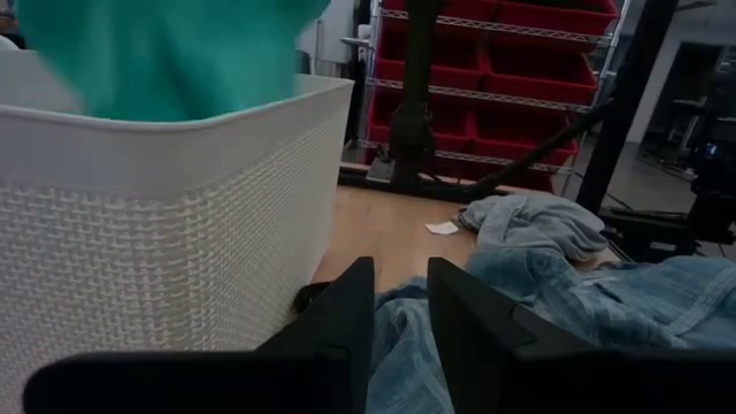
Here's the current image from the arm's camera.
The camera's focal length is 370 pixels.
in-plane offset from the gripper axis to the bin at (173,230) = Left 0.07 meters, up 0.01 meters.
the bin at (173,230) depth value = 0.12 meters.
